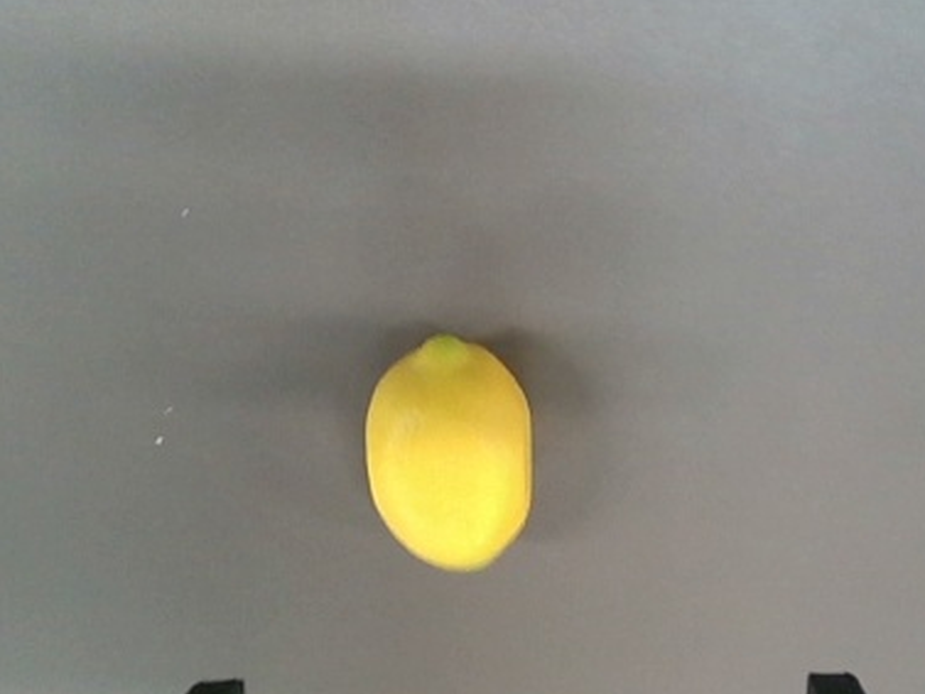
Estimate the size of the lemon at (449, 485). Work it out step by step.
True span ≈ 8.6 cm
Edge pixels: (449, 334), (449, 570)
Span in pixels = 570 - 334 = 236 px
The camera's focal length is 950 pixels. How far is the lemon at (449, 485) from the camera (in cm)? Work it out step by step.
Depth = focal length * true span / span in pixels = 950 * 8.6 / 236 = 34.6 cm
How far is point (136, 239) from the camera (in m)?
0.36
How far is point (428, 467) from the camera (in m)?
0.33
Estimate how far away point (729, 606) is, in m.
0.41
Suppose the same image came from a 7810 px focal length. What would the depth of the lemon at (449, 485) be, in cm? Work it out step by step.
Depth = focal length * true span / span in pixels = 7810 * 8.6 / 236 = 284.6 cm
